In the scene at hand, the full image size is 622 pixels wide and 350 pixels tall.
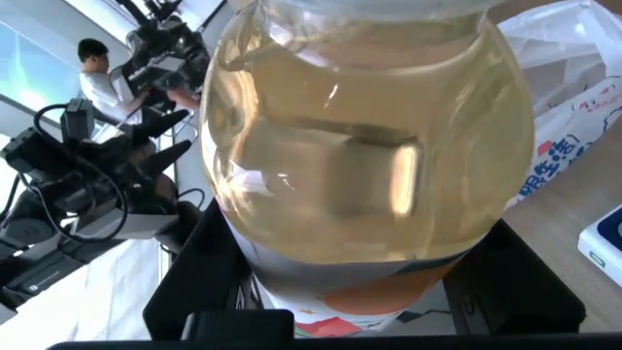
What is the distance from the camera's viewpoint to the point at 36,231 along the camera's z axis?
0.495 m

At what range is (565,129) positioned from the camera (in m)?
0.359

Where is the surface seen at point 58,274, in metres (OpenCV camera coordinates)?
(-0.428, 0.171, 0.535)

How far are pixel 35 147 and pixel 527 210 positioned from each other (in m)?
0.687

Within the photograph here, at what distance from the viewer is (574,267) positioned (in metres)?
0.375

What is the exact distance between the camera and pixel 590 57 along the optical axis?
0.398 m

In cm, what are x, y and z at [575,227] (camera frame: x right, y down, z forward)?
(33.4, 6.8, 39.7)

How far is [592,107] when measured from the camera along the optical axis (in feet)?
1.161

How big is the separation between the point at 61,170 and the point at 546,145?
0.636 meters

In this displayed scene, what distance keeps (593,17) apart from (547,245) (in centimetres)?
28.6

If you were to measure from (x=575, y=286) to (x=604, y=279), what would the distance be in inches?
1.09

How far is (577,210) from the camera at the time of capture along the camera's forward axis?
1.331ft

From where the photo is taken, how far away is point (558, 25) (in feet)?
1.327

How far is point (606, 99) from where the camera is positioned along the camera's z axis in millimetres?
353

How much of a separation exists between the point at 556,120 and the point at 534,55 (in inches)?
5.69

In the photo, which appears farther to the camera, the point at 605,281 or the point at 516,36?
the point at 516,36

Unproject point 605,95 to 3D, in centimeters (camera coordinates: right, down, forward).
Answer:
(32.9, -8.7, 35.2)

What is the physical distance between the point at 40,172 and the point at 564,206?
722 mm

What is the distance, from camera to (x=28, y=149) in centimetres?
43.2

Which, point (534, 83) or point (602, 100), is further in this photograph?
point (534, 83)
